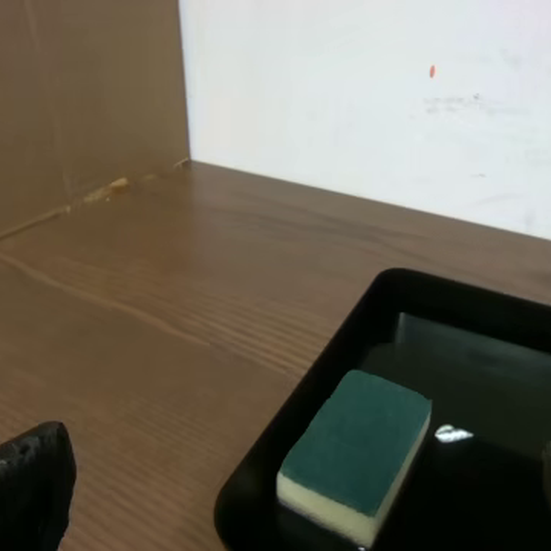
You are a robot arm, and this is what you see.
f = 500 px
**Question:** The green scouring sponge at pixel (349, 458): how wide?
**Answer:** About 5.8 centimeters

